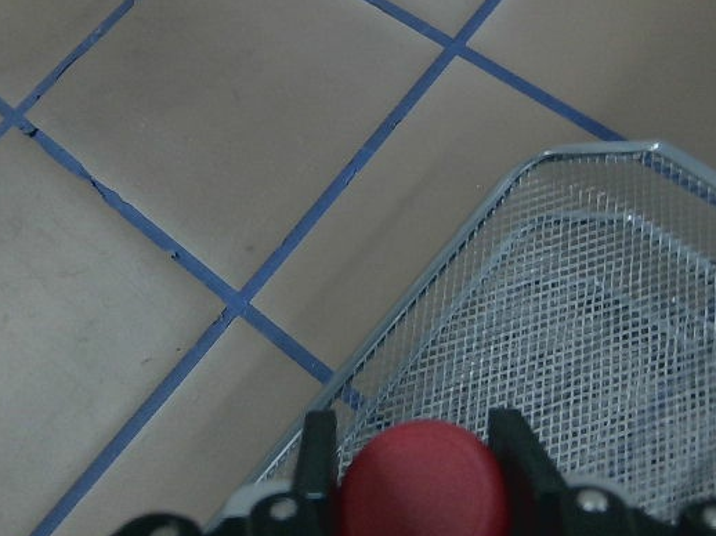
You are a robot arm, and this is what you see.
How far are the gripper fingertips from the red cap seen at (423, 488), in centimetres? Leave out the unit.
2.0
